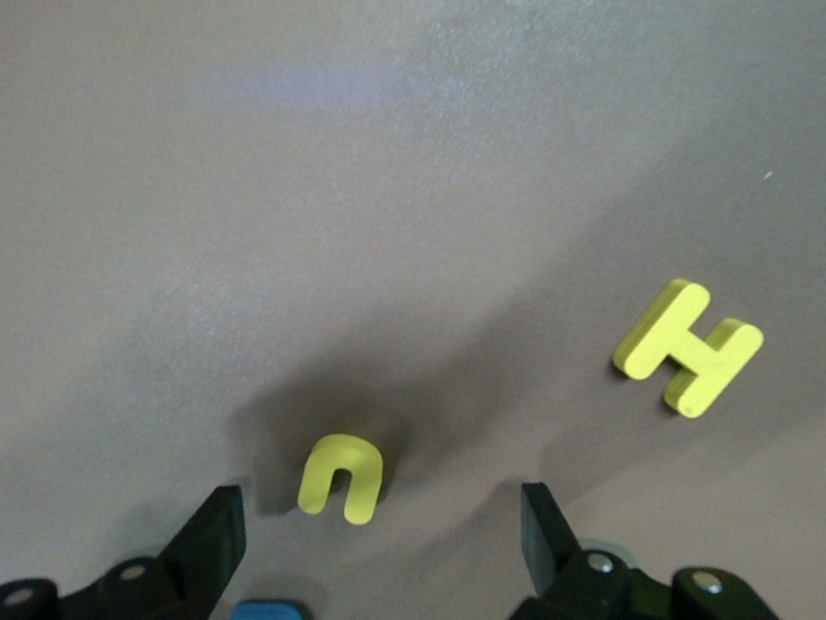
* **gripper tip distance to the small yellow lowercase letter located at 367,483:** 0.017 m
